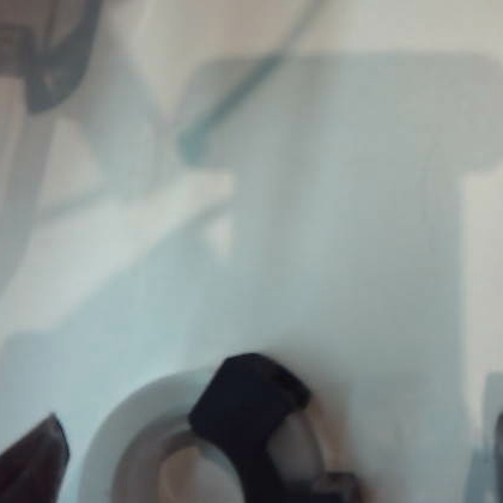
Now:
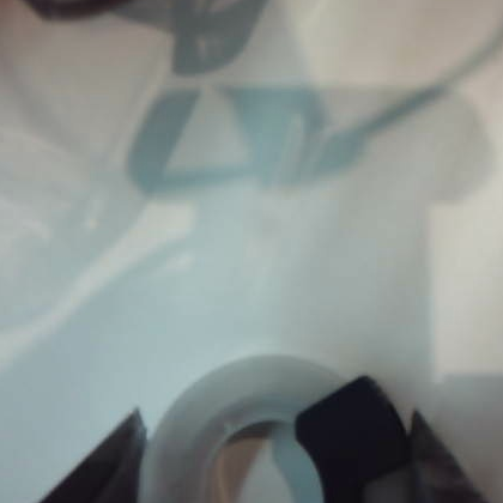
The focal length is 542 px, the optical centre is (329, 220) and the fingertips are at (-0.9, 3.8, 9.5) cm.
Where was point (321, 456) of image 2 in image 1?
[224, 441]
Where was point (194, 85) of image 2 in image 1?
[49, 119]
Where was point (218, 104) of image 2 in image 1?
[71, 133]
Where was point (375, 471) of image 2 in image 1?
[268, 430]
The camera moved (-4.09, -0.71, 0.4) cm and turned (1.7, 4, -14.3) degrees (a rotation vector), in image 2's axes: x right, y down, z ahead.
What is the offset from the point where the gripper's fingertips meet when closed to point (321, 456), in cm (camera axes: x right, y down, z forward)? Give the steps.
Match in image 1: (224, 441)
Lens distortion: small
Without the rotation = (224, 441) rotated by (-1.7, -4, 14.3) degrees = (128, 426)
Parallax in x = 128 - 321 = -193 px
Pixels from centre = 128 - 329 = -201 px
Depth = (focal length * move right - pixels from centre * move ahead) / parallax = (542 * (-4.09) - (-201) * 0.4) / (-193) = (-2216.78 - (-80.4)) / (-193) = -2136.38 / (-193) = 11.1 cm
Right of the camera = (x - centre x) * depth / focal length = (321 - 329) * 11.1 / 542 = -0.2 cm
Down from the camera = (y - centre y) * depth / focal length = (456 - 220) * 11.1 / 542 = 4.8 cm
From the fingertips = (right, down, depth) - fingertips = (-0.2, 4.8, 11.1) - (-0.9, 3.8, 9.5) = (0.7, 1.0, 1.6) cm
Would closing now pinch that exact spot? maybe
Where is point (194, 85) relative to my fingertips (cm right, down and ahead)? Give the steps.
Match in image 1: (49, 119)
Lens distortion: small
Without the rotation = (49, 119) rotated by (-1.7, -4, 14.3) degrees = (35, 59)
Parallax in x = 35 - 194 = -159 px
Pixels from centre = 35 - 329 = -294 px
Depth = (focal length * move right - pixels from centre * move ahead) / parallax = (542 * (-4.09) - (-294) * 0.4) / (-159) = (-2216.78 - (-117.6)) / (-159) = -2099.18 / (-159) = 13.2 cm
Right of the camera = (x - centre x) * depth / focal length = (194 - 329) * 13.2 / 542 = -3.3 cm
Down from the camera = (y - centre y) * depth / focal length = (85 - 220) * 13.2 / 542 = -3.3 cm
From the fingertips = (right, down, depth) - fingertips = (-3.3, -3.3, 13.2) - (-0.9, 3.8, 9.5) = (-2.4, -7.1, 3.7) cm
Would closing now pinch that exact spot? no
